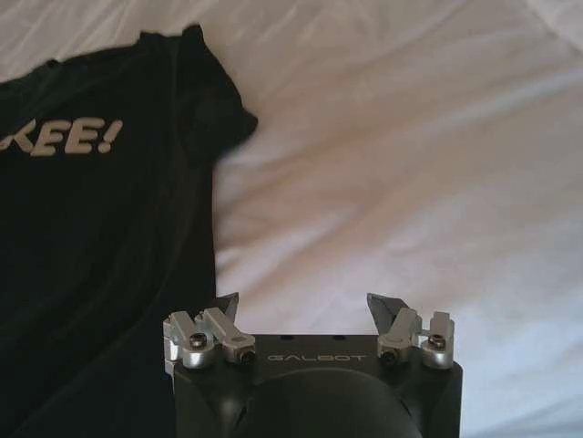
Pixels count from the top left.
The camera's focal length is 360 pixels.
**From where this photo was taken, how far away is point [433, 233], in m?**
around 0.269 m

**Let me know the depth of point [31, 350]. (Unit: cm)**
around 27.6 cm

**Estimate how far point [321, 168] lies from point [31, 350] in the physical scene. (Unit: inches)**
around 10.9 in

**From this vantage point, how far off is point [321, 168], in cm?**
around 31.7 cm

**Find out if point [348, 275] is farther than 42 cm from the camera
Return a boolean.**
false

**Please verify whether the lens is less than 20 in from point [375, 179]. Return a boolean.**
true

